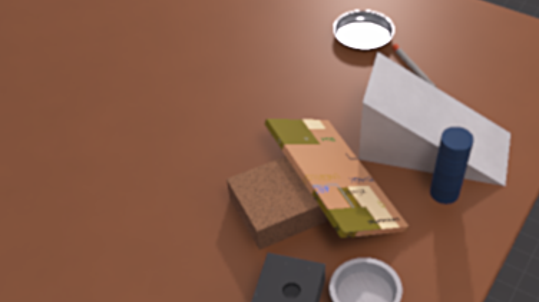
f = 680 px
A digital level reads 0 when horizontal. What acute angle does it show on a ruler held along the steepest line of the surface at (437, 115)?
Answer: Roughly 28 degrees.
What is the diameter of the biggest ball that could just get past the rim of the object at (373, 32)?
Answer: Roughly 2.9 inches.
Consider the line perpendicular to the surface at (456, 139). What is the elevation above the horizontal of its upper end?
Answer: Roughly 90 degrees.
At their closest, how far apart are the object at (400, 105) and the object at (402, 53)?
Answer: Roughly 1.4 inches.
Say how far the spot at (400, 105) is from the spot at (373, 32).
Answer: Roughly 8.3 inches.
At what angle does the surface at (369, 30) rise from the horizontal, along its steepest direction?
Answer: Roughly 0 degrees.
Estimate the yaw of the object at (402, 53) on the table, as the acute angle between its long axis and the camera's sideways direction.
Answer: Roughly 65 degrees.
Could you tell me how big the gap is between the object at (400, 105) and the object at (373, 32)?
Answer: Roughly 3.8 inches.
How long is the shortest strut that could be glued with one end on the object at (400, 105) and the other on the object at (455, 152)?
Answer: Roughly 0.4 inches.
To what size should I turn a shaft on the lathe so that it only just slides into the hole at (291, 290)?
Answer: Roughly 0.7 inches.
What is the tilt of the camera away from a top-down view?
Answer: Roughly 43 degrees.
